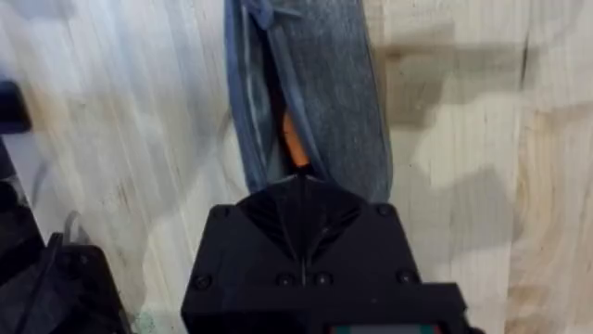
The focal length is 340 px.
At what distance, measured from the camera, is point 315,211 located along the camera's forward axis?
0.537ft

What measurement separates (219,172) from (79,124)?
0.135 m

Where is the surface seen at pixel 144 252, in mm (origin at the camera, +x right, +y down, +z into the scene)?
(-156, 91, 339)

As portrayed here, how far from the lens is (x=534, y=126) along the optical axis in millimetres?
238

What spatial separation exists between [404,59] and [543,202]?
15.0 centimetres

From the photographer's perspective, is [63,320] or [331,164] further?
[63,320]

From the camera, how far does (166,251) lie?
333 millimetres

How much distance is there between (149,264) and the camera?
13.49 inches

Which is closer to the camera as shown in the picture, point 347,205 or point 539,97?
point 347,205

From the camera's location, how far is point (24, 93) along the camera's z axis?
301 mm

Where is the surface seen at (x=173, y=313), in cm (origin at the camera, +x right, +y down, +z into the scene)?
(-13.4, 16.0, 35.9)

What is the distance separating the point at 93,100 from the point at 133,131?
0.141ft

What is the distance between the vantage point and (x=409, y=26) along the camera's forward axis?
9.12 inches

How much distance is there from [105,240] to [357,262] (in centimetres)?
30.8

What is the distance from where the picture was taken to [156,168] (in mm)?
304

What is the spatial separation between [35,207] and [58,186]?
42 millimetres

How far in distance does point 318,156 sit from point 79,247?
0.293 m

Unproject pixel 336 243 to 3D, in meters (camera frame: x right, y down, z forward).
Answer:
(0.015, 0.034, 0.141)

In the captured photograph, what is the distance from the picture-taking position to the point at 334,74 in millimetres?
181

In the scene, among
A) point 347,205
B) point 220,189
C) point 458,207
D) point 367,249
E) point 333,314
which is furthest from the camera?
point 220,189

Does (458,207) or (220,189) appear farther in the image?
(220,189)

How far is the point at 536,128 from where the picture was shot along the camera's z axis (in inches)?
9.38

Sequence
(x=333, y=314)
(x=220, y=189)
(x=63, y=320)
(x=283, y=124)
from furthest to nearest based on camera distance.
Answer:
(x=63, y=320) > (x=220, y=189) > (x=283, y=124) > (x=333, y=314)
